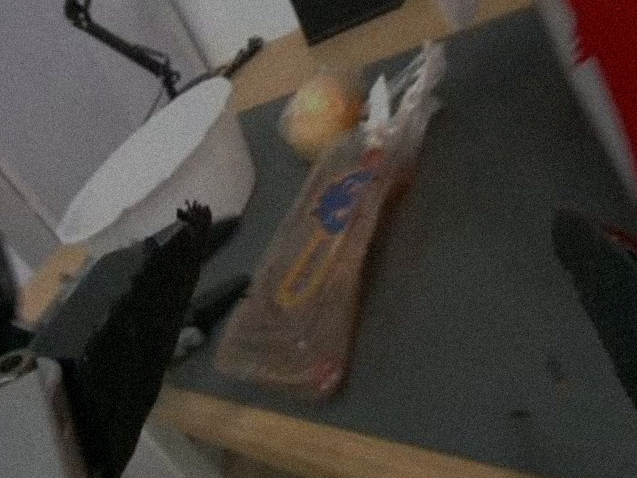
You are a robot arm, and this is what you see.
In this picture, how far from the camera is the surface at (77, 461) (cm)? 6.9 centimetres
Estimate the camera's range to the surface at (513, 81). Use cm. 36.6 centimetres
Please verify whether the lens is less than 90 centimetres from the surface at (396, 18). yes
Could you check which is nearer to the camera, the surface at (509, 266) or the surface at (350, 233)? the surface at (509, 266)
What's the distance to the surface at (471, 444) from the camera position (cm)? 20.9 centimetres
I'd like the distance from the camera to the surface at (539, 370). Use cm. 21.1 centimetres
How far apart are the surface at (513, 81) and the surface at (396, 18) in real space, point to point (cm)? 29.6 centimetres
